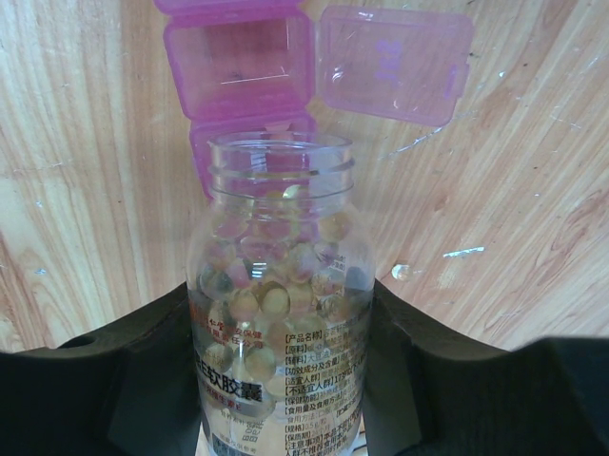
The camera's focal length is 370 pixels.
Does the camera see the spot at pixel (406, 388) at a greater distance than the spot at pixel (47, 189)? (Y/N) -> N
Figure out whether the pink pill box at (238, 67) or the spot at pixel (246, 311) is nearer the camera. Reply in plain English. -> The spot at pixel (246, 311), by the look of it.
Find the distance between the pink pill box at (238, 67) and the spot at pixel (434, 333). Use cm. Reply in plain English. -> ~9.8 centimetres
